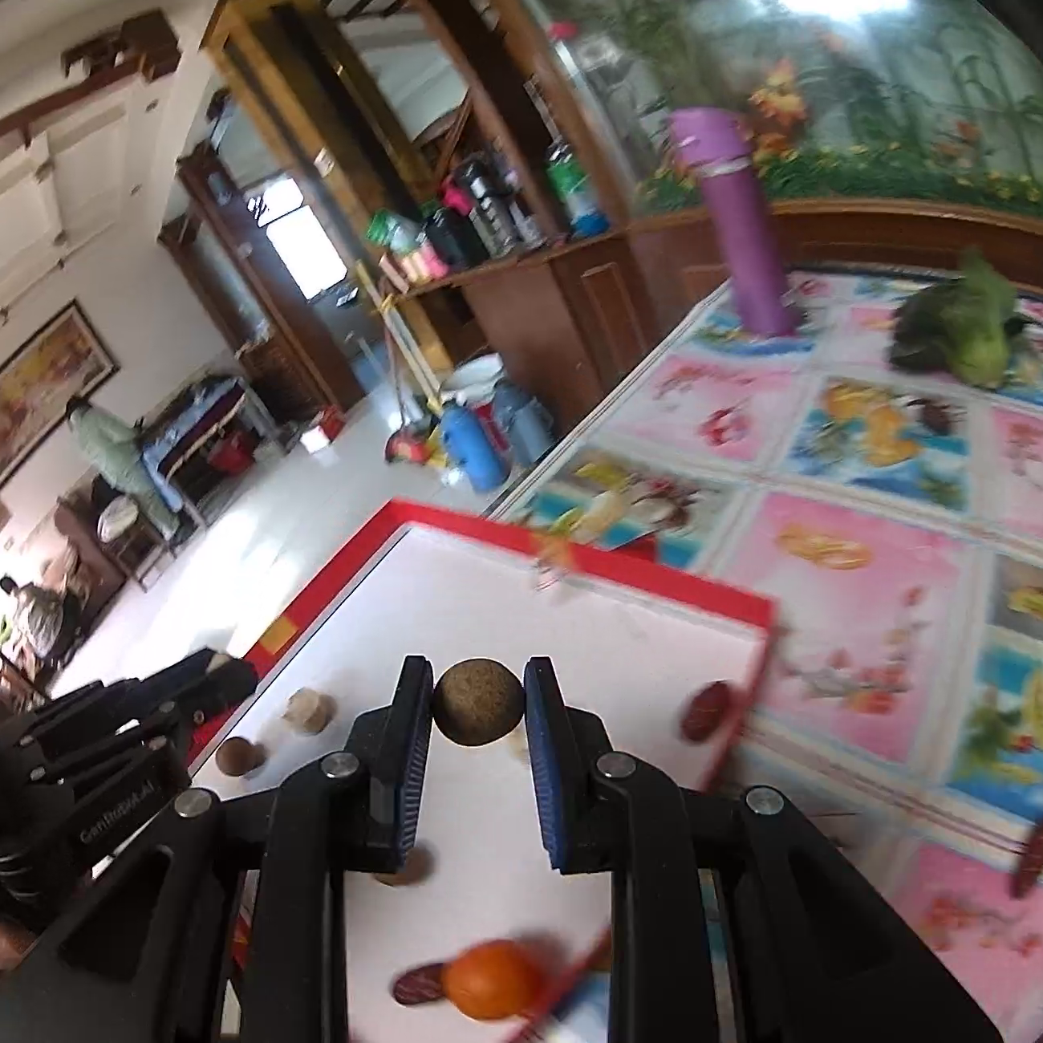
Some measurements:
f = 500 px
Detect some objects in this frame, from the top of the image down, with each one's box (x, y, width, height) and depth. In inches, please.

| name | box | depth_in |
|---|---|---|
| purple bottle | [671, 108, 126, 229] | 11.9 |
| black thermos bottle | [424, 205, 67, 66] | 56.2 |
| blue plastic jug | [492, 380, 63, 87] | 64.8 |
| blue plastic jug | [440, 402, 68, 91] | 68.0 |
| red bucket | [208, 431, 46, 44] | 142.0 |
| white tray with red rim | [194, 501, 579, 542] | 8.8 |

